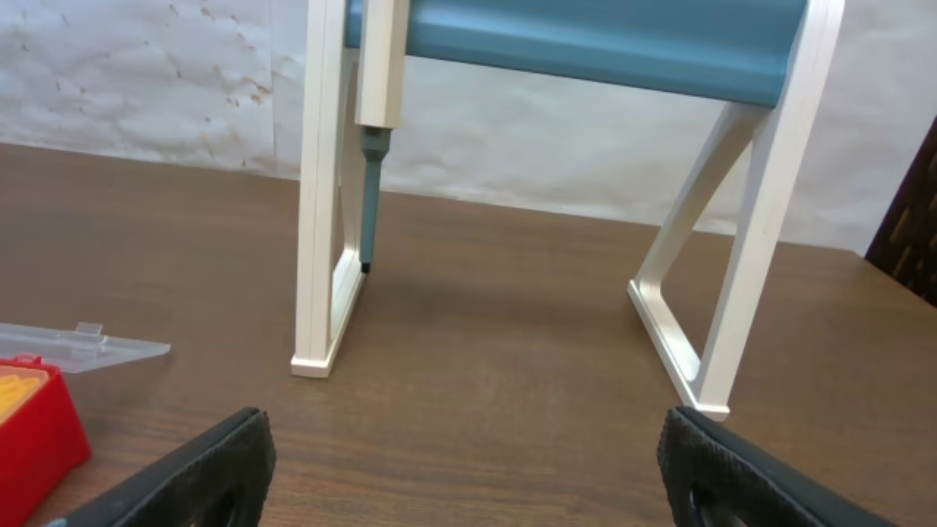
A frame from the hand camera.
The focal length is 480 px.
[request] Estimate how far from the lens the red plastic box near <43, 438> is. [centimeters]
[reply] 23.0 cm
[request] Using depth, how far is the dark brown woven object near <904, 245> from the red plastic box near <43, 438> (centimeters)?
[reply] 85.1 cm
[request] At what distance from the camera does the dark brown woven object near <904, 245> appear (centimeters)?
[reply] 60.1 cm
